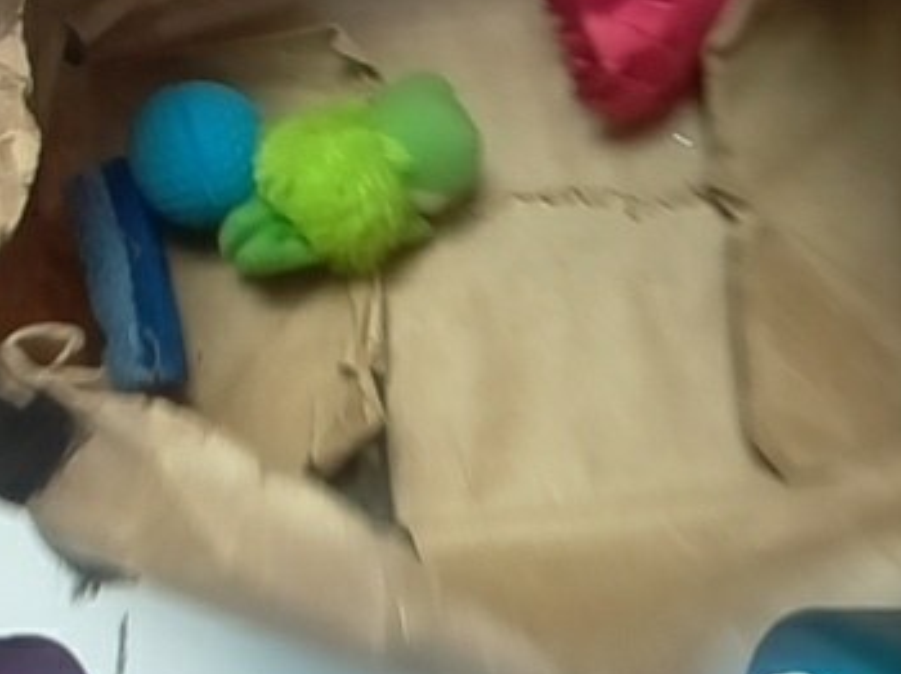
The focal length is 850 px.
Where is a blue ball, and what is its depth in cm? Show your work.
Pixel: (194, 150)
Edge pixels: (195, 81), (195, 227)
Span in pixels = 227 - 81 = 146 px
True span: about 4.0 cm
Depth = focal length * true span / span in pixels = 850 * 4.0 / 146 = 23.3 cm
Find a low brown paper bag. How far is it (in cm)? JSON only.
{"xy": [279, 538], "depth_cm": 12.1}
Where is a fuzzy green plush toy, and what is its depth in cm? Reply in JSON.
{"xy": [356, 178], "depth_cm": 22.2}
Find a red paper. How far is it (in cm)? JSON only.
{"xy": [637, 1], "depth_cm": 21.6}
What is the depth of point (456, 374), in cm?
24.6
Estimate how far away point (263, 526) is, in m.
0.121
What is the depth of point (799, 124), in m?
0.242
